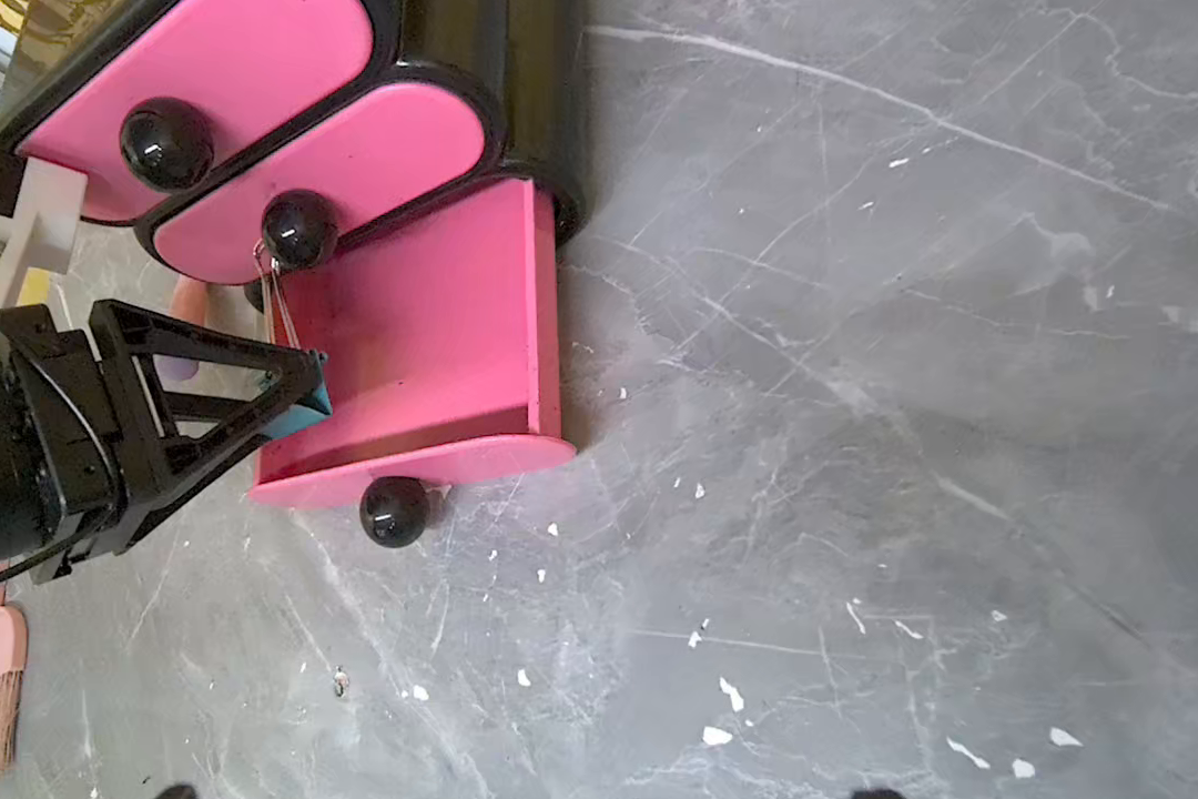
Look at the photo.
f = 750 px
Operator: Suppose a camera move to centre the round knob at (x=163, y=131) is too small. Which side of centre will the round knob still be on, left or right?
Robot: left
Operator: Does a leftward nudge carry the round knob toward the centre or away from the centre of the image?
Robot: away from the centre
